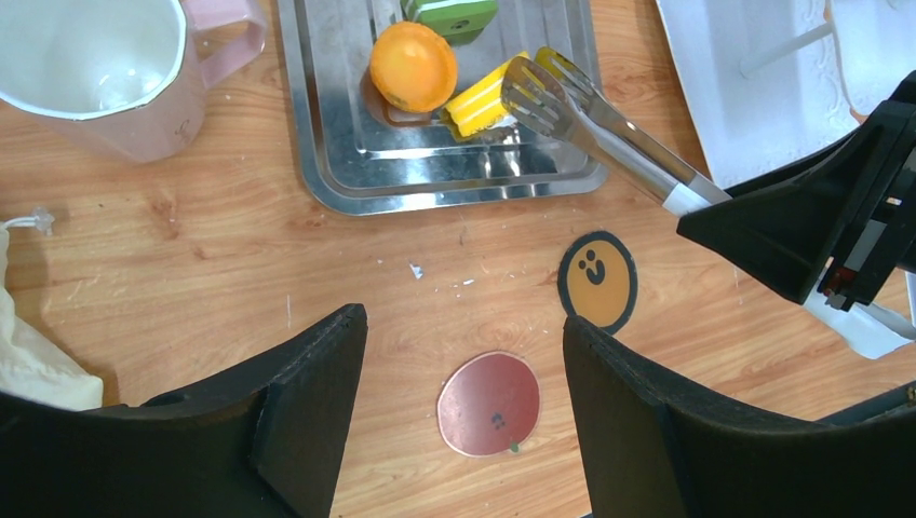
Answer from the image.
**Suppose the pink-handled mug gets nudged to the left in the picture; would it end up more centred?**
no

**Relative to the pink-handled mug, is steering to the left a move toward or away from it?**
toward

